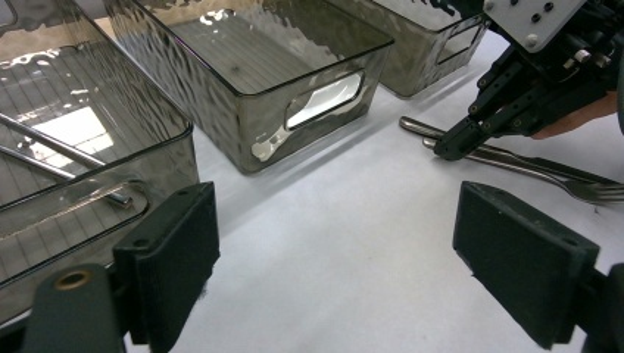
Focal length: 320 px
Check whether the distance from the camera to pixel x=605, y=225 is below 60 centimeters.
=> yes
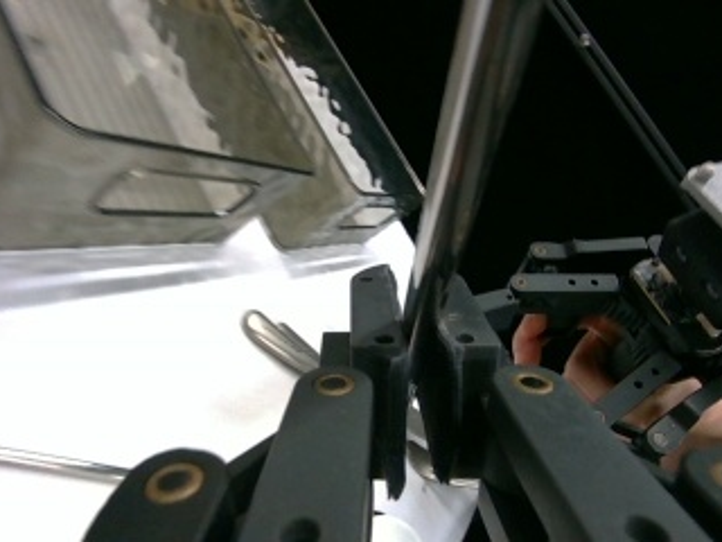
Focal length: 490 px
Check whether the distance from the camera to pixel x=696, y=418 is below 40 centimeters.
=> yes
